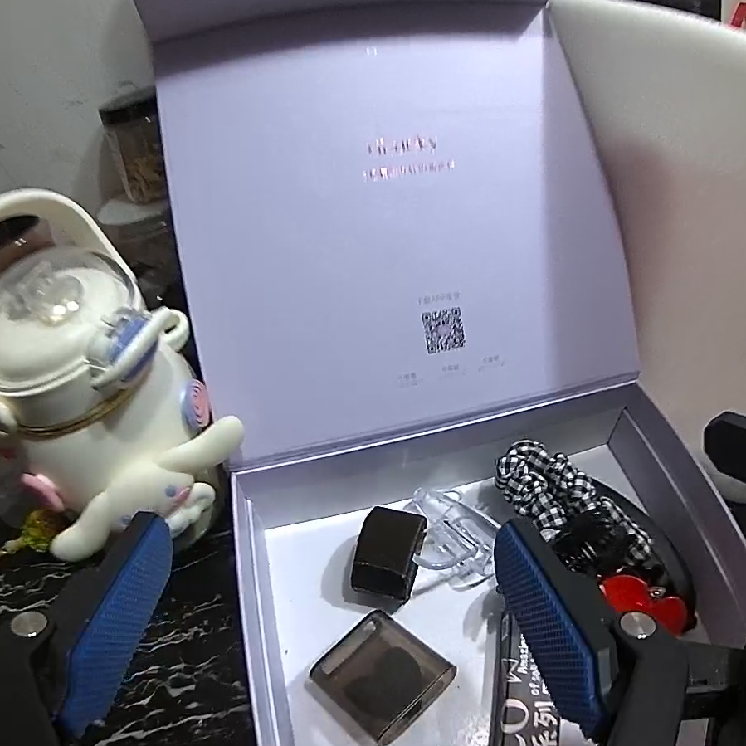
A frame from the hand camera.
Query: How much is the width of the dark rounded case at (387, 558) in millimeters?
Result: 27 mm
Query: Please tell me the depth of the red clip as seen from the camera. I need it in millimeters.
Result: 182 mm
Query: Pick the farther one: the checked scrunchie or the white character-shaped kettle bottle.
Result: the checked scrunchie
Query: Tell which is farther away: the smoky square case at (382, 678) or the black marble tabletop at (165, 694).
Result: the black marble tabletop
